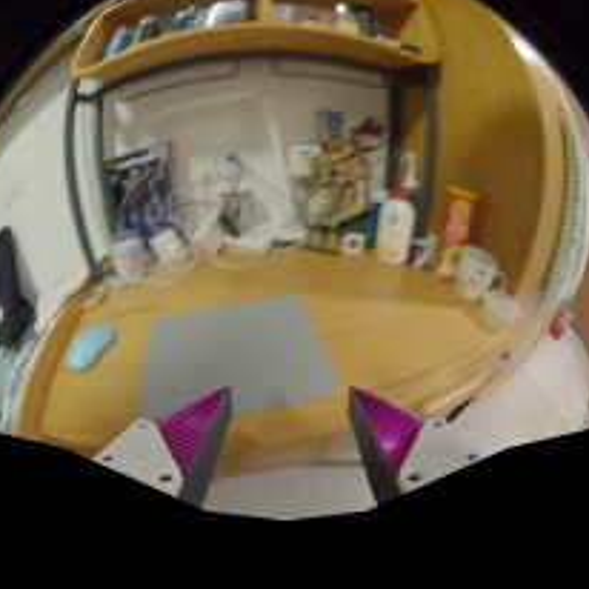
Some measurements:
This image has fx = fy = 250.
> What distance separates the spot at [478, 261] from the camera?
About 0.431 metres.
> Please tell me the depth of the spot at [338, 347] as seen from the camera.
About 0.346 metres.
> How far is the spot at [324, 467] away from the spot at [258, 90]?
About 1.232 metres.
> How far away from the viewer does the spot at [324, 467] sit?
About 0.795 metres.
